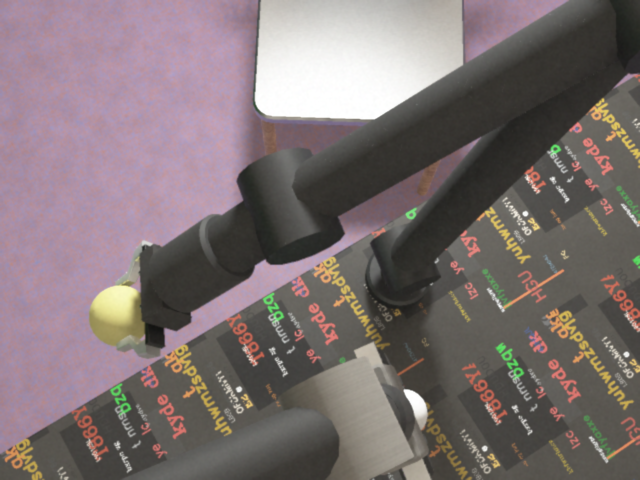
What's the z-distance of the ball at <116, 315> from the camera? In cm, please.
The ball at <116, 315> has a depth from the camera of 74.1 centimeters.
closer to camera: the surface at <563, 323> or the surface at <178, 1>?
In the comparison between the surface at <563, 323> and the surface at <178, 1>, the closer to the camera is the surface at <563, 323>.
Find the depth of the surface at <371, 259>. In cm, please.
In this image, the depth of the surface at <371, 259> is roughly 107.7 centimeters.
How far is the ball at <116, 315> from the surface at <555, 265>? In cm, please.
In the real scene, the ball at <116, 315> and the surface at <555, 265> are separated by 62.7 centimeters, point to point.
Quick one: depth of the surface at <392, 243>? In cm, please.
The estimated depth of the surface at <392, 243> from the camera is 98.7 centimeters.
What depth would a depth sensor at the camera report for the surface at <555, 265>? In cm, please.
Relative to the camera, the surface at <555, 265> sits at a depth of 111.4 centimeters.
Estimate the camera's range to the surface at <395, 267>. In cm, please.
The z-distance from the camera to the surface at <395, 267> is 98.2 centimeters.
